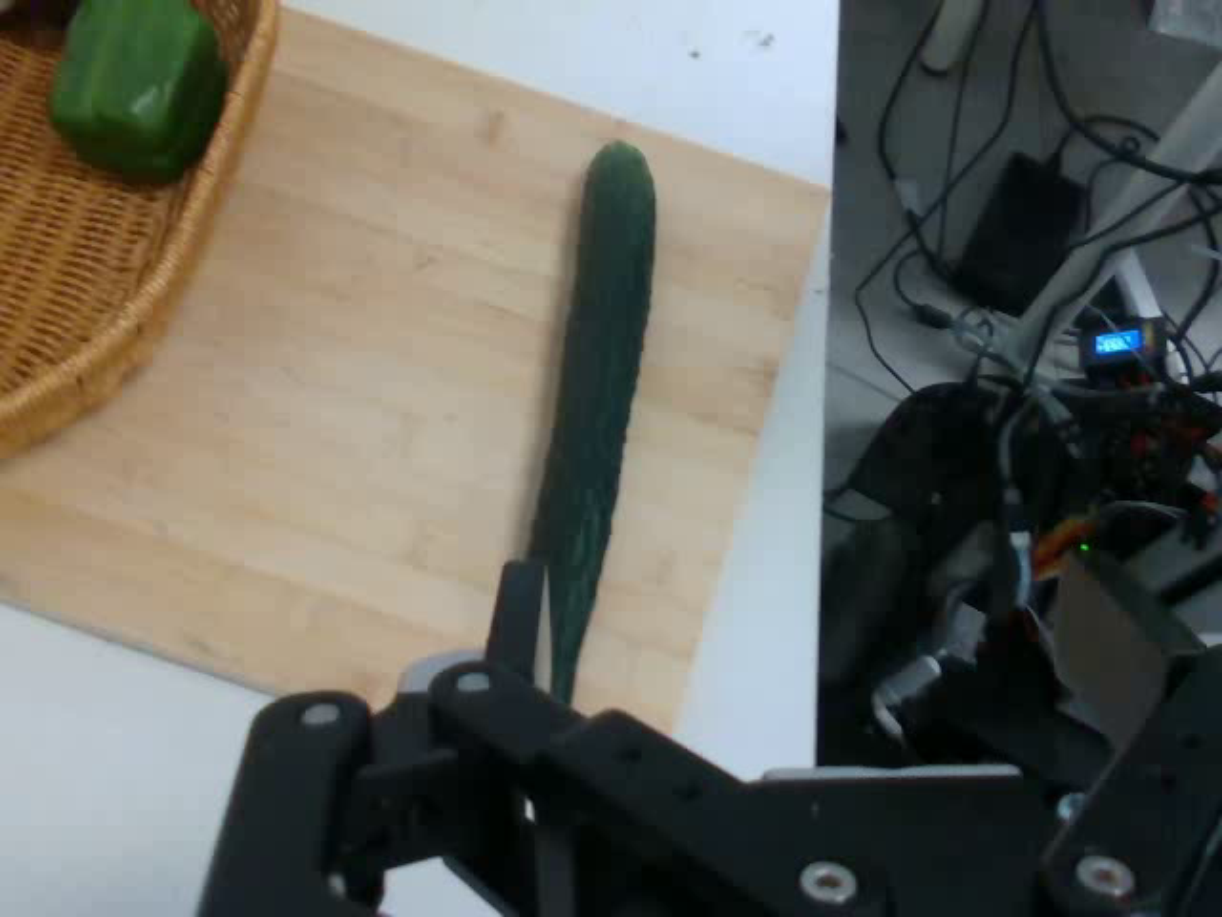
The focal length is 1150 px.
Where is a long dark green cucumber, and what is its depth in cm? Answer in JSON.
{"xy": [608, 314], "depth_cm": 56.4}
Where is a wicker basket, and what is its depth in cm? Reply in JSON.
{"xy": [100, 249], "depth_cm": 56.8}
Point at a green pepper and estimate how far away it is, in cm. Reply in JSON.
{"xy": [142, 77], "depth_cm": 53.8}
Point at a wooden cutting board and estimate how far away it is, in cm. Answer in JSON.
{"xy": [294, 507], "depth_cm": 53.1}
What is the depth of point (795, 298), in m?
0.62
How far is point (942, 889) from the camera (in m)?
0.10
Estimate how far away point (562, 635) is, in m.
0.50
